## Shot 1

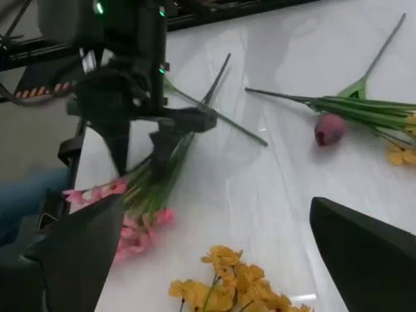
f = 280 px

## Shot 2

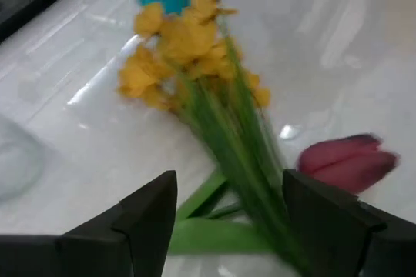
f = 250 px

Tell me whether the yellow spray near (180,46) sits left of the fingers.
yes
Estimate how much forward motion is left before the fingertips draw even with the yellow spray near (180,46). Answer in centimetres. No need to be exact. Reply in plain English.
About 8 centimetres.
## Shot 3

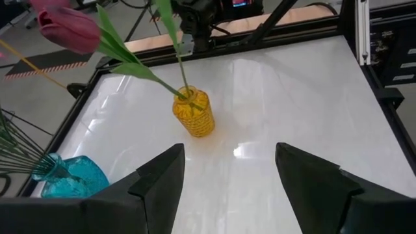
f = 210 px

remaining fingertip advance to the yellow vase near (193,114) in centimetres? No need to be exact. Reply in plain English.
About 27 centimetres along the axis.
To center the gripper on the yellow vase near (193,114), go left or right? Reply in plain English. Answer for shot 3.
Pretty sure it's left.
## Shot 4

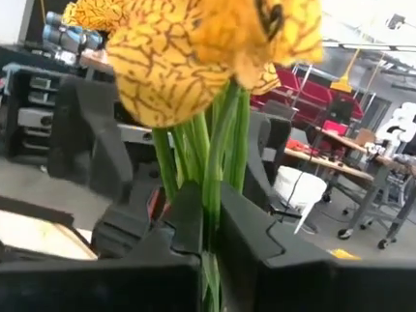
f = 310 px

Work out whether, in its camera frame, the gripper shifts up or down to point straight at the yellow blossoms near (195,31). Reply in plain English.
Up, as the camera sees it.
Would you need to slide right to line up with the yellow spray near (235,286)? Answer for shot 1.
yes
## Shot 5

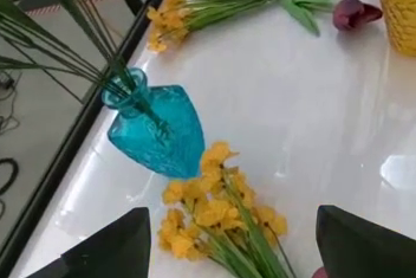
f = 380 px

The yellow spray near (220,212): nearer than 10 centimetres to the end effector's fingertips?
no
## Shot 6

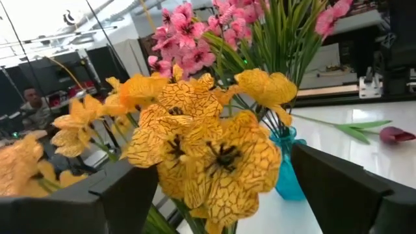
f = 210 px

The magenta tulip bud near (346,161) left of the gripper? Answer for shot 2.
no
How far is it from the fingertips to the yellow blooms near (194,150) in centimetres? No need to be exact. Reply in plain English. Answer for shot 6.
3 centimetres away.
